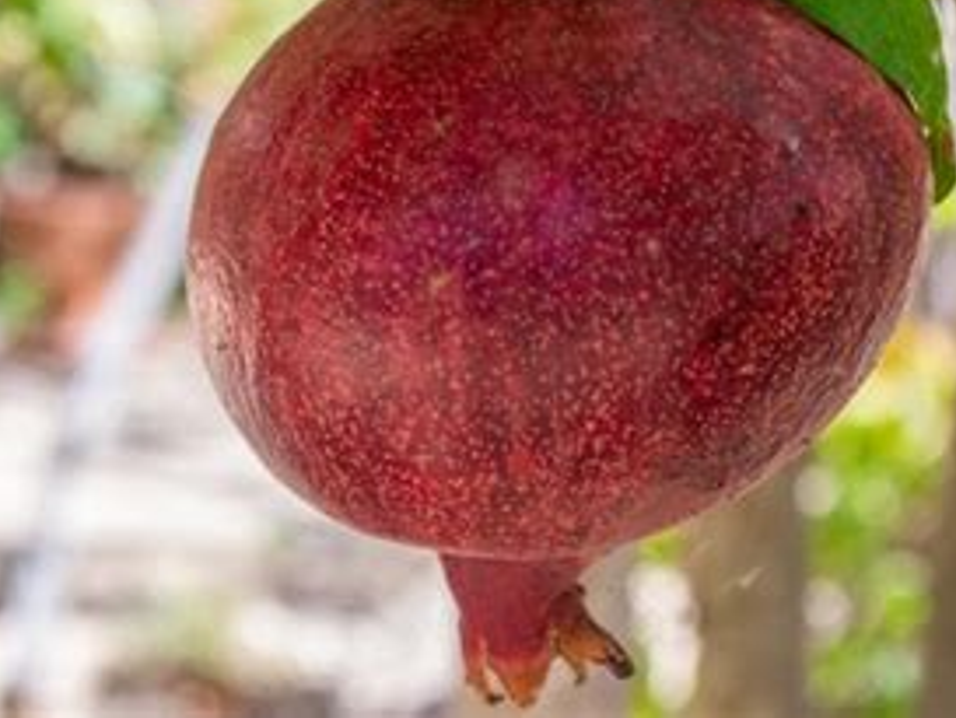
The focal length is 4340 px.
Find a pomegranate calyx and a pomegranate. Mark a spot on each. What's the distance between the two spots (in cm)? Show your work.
Pomegranate calyx: pixel (527, 625), depth ≈ 57.0 cm
Pomegranate: pixel (548, 257), depth ≈ 52.4 cm
Gap across the image ≈ 4.9 cm
Depth gap = 57.0 - 52.4 = 4.6 cm
Distance = sqrt(gap across the image^2 + depth gap^2) = sqrt(4.9^2 + 4.6^2) = 6.7 cm
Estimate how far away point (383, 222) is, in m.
0.528
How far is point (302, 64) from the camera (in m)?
0.552
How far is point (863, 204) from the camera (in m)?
0.544
